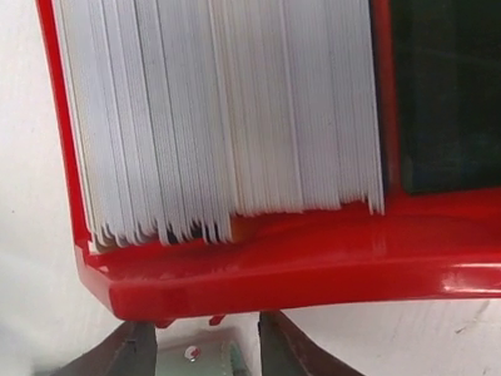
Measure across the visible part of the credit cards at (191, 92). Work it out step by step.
Actual size ≈ 8.8 cm
Edge pixels: (67, 102), (373, 78)
Size in pixels = sqrt((373 - 67)^2 + (102 - 78)^2) = 307 px
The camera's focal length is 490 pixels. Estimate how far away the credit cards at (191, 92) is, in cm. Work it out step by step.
Depth = focal length * actual size / size in pixels = 490 * 8.8 / 307 = 14.0 cm
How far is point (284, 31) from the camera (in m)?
0.130
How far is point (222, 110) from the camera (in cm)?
13.5
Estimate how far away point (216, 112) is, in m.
0.136
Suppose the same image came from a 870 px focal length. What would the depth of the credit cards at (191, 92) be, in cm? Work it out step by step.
Depth = focal length * actual size / size in pixels = 870 * 8.8 / 307 = 24.9 cm
